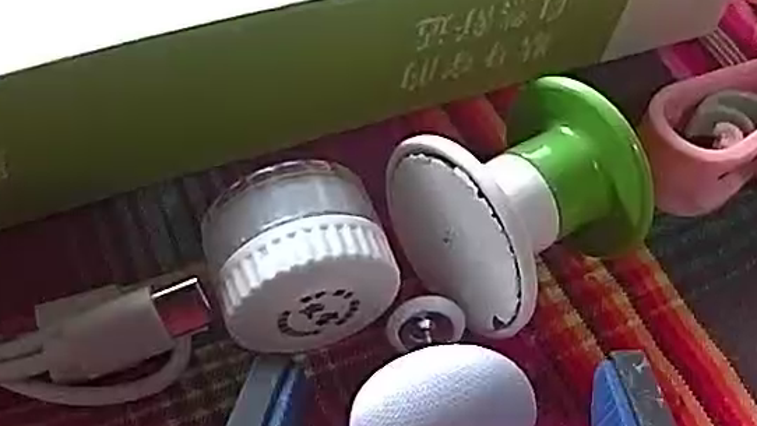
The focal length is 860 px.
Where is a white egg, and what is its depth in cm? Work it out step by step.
Location: (443, 416)
Opposite edges: (349, 421), (537, 421)
Apparent size = 537 - 349 = 188 px
Real size ≈ 2.6 cm
Distance = focal length × real size / apparent size = 860 × 2.6 / 188 = 11.9 cm
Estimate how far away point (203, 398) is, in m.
0.125
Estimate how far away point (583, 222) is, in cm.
13.6
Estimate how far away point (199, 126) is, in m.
0.139
